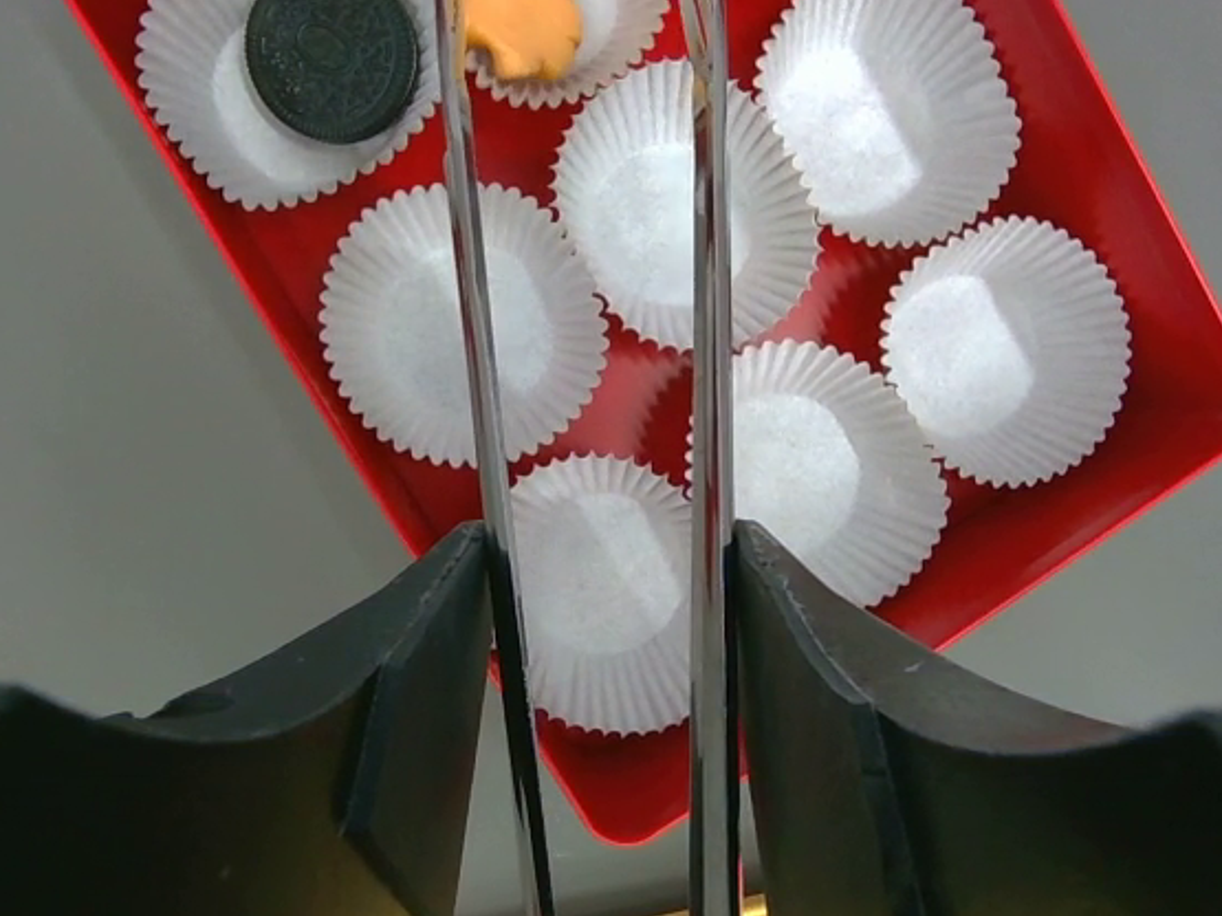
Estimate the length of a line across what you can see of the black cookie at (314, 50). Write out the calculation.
Real size ≈ 4.6 cm
Endpoints: (245, 50), (419, 50)
Size in pixels = 419 - 245 = 174 px
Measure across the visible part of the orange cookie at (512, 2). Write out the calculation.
Real size ≈ 3.4 cm
Endpoints: (454, 2), (575, 2)
Size in pixels = 575 - 454 = 121 px
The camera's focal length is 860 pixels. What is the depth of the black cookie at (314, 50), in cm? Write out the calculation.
Depth = focal length · real size / size in pixels = 860 · 4.6 / 174 = 22.7 cm
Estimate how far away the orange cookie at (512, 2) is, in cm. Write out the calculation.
Depth = focal length · real size / size in pixels = 860 · 3.4 / 121 = 24.2 cm
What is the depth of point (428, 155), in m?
0.240
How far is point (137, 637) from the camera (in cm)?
24.2
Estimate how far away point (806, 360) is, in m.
0.238
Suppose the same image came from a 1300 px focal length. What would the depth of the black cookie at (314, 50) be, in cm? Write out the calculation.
Depth = focal length · real size / size in pixels = 1300 · 4.6 / 174 = 34.4 cm
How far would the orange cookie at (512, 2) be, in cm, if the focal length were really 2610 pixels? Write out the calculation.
Depth = focal length · real size / size in pixels = 2610 · 3.4 / 121 = 73.3 cm
